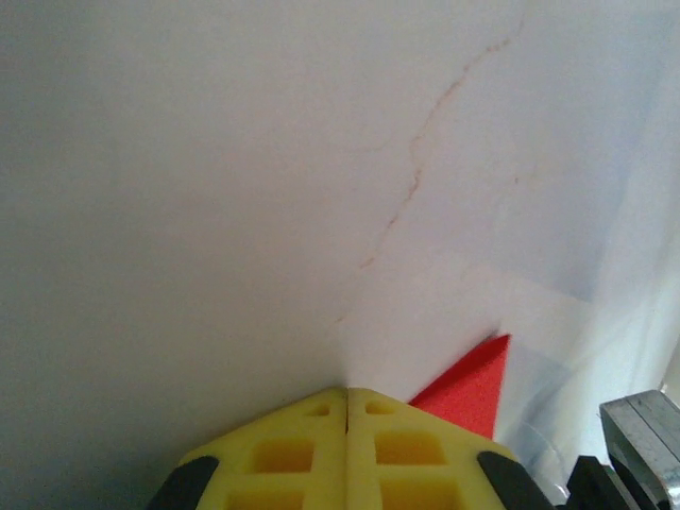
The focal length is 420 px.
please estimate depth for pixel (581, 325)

The camera is 202 millimeters from pixel (581, 325).

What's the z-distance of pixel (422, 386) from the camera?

About 114 millimeters from the camera.

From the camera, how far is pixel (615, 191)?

The depth is 170 millimeters.

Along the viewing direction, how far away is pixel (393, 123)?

75 millimeters or so.

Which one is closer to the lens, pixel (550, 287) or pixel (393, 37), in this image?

It's pixel (393, 37).

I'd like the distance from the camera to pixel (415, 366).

Pixel (415, 366) sits about 108 millimeters away.

